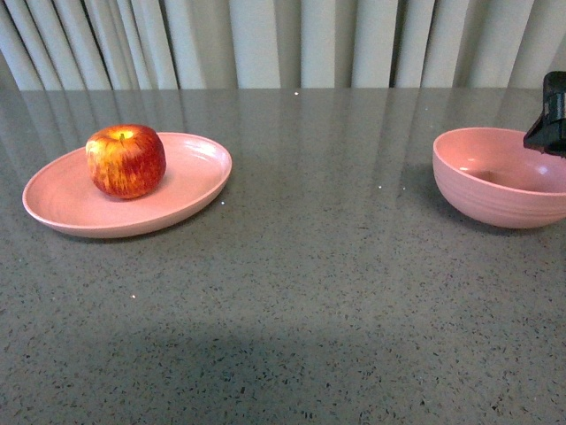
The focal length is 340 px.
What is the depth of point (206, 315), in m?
0.24
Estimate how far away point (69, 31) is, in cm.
62.7
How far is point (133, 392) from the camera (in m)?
0.19
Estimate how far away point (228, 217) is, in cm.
33.3
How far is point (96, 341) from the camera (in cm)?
22.1
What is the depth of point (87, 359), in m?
0.21
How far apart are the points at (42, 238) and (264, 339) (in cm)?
22.6
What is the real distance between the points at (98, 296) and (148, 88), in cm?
56.3
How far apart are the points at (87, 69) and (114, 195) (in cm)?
47.5
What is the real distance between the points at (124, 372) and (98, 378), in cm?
1.4
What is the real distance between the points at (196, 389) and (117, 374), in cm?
4.9
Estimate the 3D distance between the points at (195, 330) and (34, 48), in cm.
73.8
